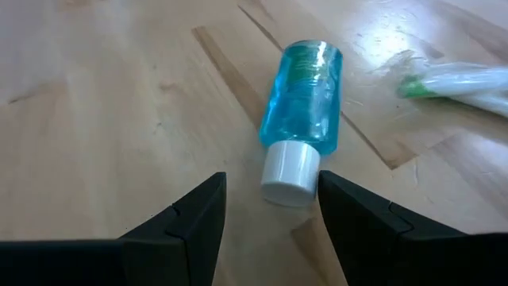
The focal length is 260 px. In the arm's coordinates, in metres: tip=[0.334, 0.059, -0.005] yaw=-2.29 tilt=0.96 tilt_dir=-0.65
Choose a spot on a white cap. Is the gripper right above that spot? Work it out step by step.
White cap: at (290, 173)
Where the gripper would land: (277, 186)
Offset right in the picture ≈ 0.005 m
Offset up in the picture ≈ -0.001 m
Picture right, in the arm's axes = (cos(yaw), sin(yaw)) = (cos(-2.29), sin(-2.29)) = (-0.659, -0.752)
Picture up, in the arm's axes = (-sin(yaw), cos(yaw)) = (0.752, -0.659)
Move = offset right × picture right + offset up × picture up = 0.005 × (-0.659, -0.752) + (-0.001) × (0.752, -0.659) = (-0.004, -0.003) m
New position = tip + move = (0.334, 0.059) + (-0.004, -0.003) = (0.330, 0.056) m
Distance to move = √((-0.004)² + (-0.003)²) = 0.005 m
Lined up (within 0.02 m)? 0.005 < 0.02, so yes
